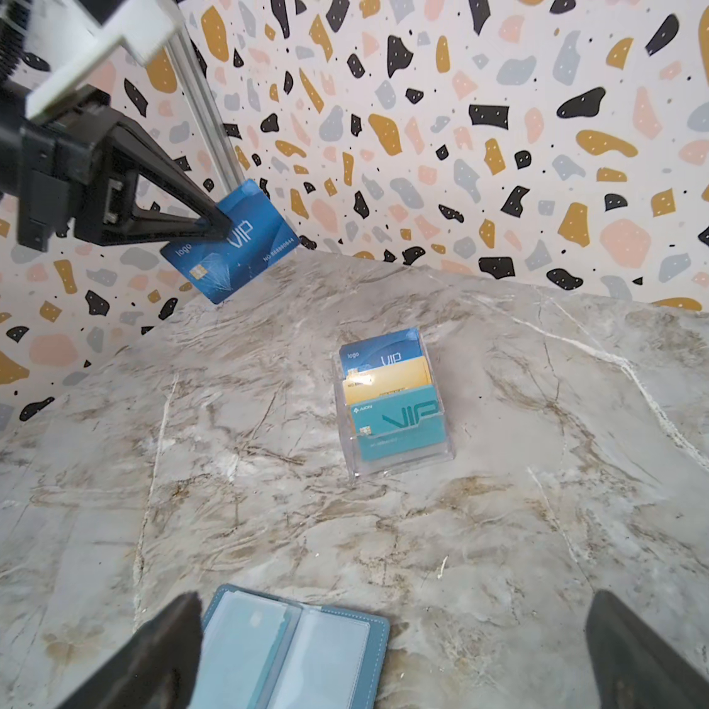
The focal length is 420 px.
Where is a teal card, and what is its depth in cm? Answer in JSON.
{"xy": [401, 425], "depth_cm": 41.6}
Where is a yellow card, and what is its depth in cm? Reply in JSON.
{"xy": [389, 379], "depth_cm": 43.1}
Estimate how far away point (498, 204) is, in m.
0.584
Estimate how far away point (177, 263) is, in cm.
29.8
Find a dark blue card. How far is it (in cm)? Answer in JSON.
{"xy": [219, 271], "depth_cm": 30.5}
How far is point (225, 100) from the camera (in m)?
0.736
